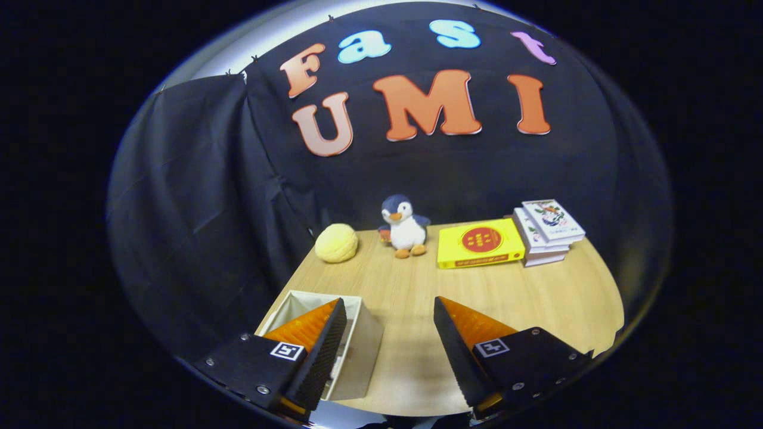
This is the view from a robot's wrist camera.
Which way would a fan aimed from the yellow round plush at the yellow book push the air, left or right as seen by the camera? Right
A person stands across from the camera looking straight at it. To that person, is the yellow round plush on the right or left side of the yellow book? Right
